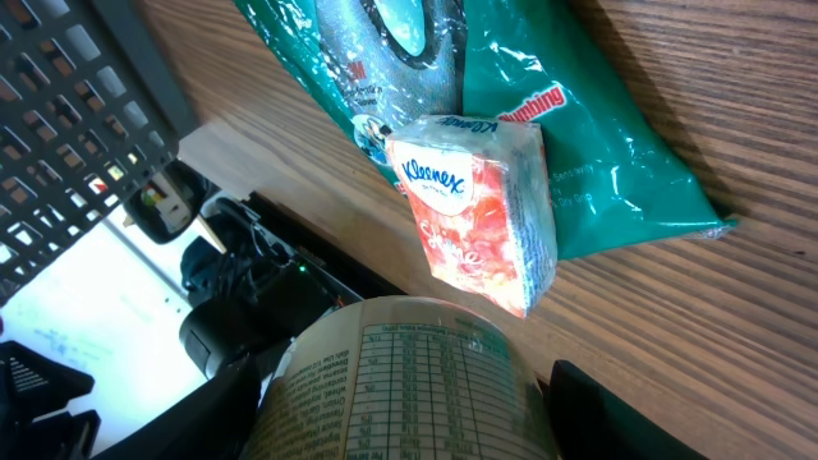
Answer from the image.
- the small packet width (real): 5.2 cm
- the small packet z-depth: 13.1 cm
